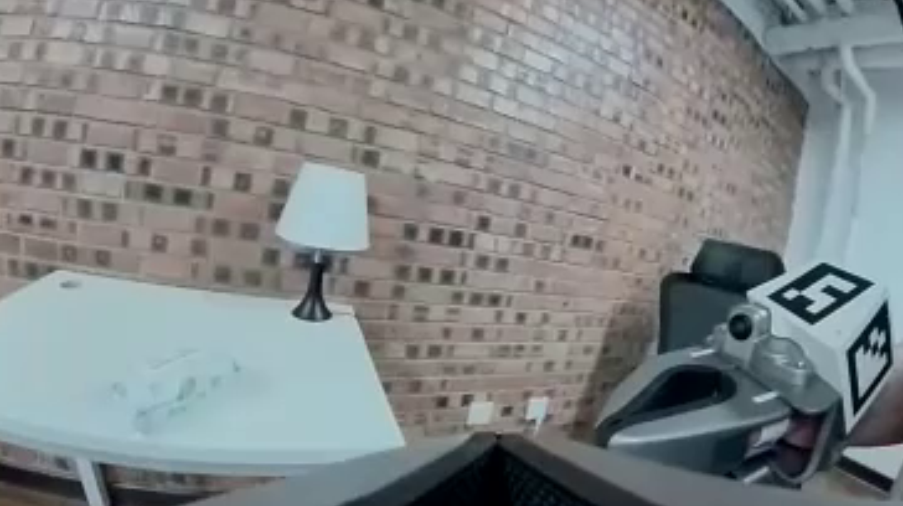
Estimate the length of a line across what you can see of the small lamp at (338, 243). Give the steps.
Real size ≈ 16.7 cm
Endpoints: (291, 243), (368, 243)
Size in the image = 368 − 291 = 77 px
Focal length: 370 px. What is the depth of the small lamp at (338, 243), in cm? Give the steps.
Depth = focal length × real size / size in the image = 370 × 16.7 / 77 = 80.2 cm
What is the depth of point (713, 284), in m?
1.212
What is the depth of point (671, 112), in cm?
141.9
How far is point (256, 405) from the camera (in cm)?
47.8
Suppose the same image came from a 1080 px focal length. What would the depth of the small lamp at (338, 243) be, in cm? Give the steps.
Depth = focal length × real size / size in the image = 1080 × 16.7 / 77 = 234.2 cm
